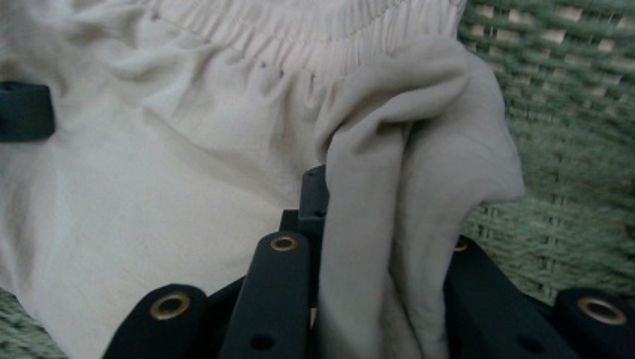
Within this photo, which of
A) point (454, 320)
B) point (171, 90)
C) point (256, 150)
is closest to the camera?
point (454, 320)

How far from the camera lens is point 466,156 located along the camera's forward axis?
0.062 metres

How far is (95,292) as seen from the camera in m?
0.120

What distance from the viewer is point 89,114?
0.553ft

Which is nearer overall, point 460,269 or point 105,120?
point 460,269

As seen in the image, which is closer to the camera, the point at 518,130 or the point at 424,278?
the point at 424,278

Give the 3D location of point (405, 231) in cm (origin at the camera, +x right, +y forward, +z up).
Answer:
(1.8, 6.5, -1.0)

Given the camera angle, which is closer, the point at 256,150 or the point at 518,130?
the point at 256,150

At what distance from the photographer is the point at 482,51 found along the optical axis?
0.469 feet

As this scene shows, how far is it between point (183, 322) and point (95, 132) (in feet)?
0.493

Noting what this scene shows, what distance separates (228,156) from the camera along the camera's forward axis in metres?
0.135

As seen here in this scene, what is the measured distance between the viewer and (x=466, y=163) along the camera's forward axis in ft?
0.203

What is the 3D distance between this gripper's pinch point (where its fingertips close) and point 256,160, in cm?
4.0

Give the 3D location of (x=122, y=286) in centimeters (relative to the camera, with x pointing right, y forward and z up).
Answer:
(-7.2, 11.9, -3.9)

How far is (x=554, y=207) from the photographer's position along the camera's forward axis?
5.87 inches

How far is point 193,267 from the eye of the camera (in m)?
0.119

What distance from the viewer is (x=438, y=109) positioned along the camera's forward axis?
0.066m

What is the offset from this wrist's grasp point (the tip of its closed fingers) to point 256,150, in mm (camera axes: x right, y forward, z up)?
(-32, 16, 20)

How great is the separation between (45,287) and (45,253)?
0.017m

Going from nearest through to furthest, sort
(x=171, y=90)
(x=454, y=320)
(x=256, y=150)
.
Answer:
1. (x=454, y=320)
2. (x=256, y=150)
3. (x=171, y=90)

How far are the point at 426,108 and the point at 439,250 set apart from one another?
29mm

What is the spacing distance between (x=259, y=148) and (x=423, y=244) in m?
0.081

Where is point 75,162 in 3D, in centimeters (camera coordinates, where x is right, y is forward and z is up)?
(-12.1, 16.2, 0.9)

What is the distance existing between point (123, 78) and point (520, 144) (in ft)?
0.672

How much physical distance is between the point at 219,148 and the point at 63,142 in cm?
9.6

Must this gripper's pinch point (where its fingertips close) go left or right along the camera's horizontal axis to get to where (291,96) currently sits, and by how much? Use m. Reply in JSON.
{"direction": "left", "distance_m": 0.020}

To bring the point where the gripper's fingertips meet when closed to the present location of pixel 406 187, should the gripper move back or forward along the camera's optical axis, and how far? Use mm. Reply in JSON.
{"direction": "back", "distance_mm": 47}
